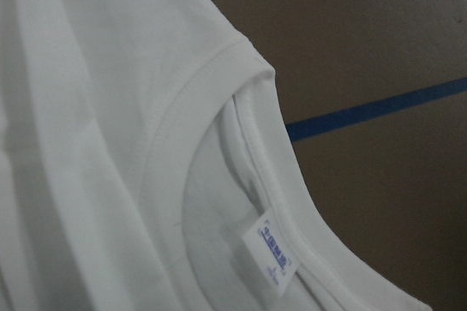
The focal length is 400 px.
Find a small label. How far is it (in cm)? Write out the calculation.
Location: (276, 248)
Endpoints: (254, 221), (286, 286)
Size in pixels = sqrt((286 - 254)**2 + (286 - 221)**2) = 72 px
True size ~ 3.2 cm
Depth = focal length * true size / size in pixels = 400 * 3.2 / 72 = 17.8 cm
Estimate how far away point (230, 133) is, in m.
0.194
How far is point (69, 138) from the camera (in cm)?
15.9
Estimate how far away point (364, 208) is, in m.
0.219
